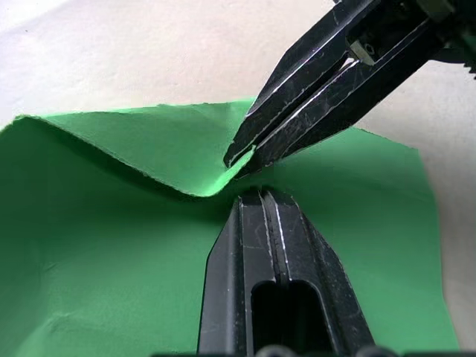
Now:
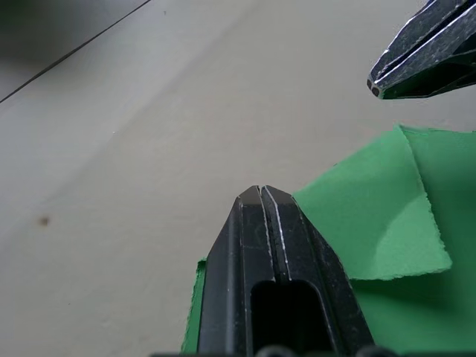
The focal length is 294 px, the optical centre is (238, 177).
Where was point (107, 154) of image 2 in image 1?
out of view
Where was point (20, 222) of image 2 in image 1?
out of view
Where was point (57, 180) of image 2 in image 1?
out of view
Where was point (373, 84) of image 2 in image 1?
moved
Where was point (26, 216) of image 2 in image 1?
out of view
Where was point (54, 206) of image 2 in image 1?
out of view
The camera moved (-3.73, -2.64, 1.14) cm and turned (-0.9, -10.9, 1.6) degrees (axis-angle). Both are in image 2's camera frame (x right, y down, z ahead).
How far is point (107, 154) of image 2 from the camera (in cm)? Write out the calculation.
Same point in image 1: out of view, so can't triangulate
Estimated depth ~ 11.3 cm
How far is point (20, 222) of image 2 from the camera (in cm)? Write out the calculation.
Same point in image 1: out of view, so can't triangulate
Estimated depth ~ 9.7 cm
